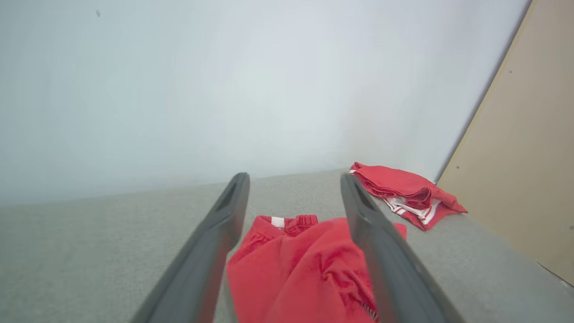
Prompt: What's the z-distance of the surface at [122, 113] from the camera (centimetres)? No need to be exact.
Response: Approximately 44 centimetres

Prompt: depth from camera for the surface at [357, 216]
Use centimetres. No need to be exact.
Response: Approximately 8 centimetres

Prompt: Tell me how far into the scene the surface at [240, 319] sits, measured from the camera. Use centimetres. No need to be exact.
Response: Approximately 18 centimetres

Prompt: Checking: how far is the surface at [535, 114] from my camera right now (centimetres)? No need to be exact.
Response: Approximately 84 centimetres

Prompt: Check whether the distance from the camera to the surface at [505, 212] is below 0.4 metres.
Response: No

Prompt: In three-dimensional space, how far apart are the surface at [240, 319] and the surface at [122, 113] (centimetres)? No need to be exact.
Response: Approximately 44 centimetres

